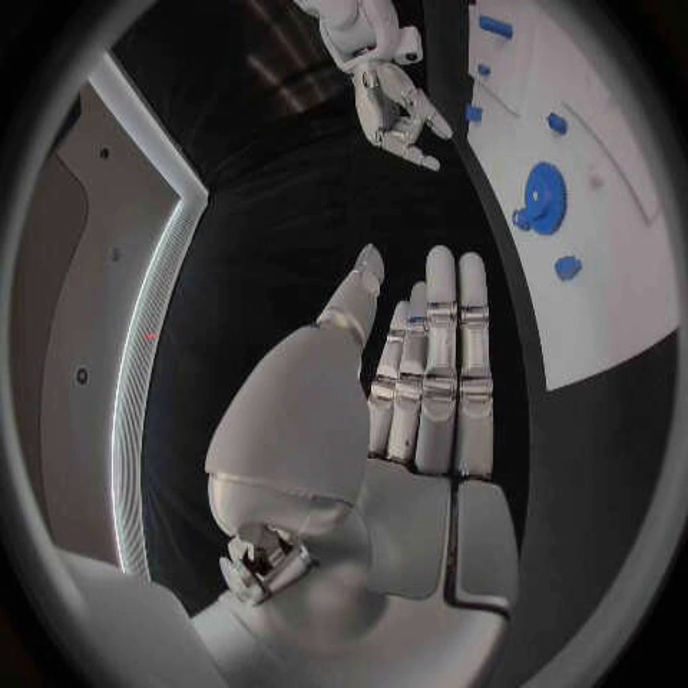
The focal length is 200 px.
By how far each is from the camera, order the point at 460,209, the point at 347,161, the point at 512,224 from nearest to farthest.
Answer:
the point at 512,224 < the point at 460,209 < the point at 347,161

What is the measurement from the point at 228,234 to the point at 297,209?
0.489 meters

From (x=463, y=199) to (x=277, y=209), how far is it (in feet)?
3.065

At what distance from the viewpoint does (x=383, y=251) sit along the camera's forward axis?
692 millimetres

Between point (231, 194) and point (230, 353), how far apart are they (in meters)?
1.119

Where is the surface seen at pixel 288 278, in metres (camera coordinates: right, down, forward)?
(-0.248, -0.218, 0.773)

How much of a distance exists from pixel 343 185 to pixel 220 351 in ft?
2.858

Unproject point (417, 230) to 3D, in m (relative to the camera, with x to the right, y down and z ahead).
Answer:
(0.271, -0.357, 0.687)

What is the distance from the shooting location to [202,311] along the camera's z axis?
0.853 meters

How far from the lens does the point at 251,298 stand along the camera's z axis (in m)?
0.791

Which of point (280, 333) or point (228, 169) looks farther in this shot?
point (228, 169)

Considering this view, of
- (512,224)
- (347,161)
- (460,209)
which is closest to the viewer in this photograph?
(512,224)

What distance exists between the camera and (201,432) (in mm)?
674

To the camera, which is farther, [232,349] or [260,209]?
[260,209]

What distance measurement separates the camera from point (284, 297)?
0.750 m

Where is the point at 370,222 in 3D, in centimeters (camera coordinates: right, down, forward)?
(9.2, -40.4, 75.1)

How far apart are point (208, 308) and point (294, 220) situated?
1.881 feet

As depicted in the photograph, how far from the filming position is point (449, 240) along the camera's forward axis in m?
0.642

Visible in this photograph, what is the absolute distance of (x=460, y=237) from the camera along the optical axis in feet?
2.073

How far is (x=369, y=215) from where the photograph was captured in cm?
76.4

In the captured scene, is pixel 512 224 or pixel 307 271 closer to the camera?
pixel 512 224

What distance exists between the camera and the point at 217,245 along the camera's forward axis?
3.261ft

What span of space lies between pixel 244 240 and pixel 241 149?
0.798 m
